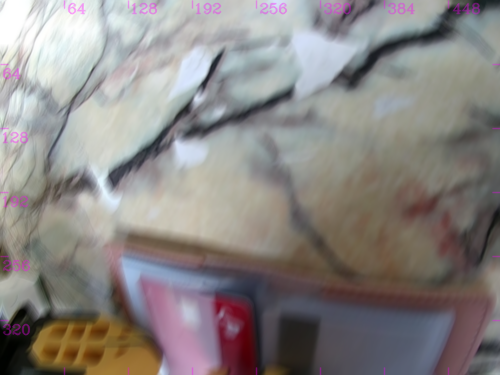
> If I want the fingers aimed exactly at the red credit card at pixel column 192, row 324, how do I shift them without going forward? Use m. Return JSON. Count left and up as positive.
{"left_m": 0.023, "up_m": 0.000}
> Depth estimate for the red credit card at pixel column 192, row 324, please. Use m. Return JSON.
{"value_m": 0.103}
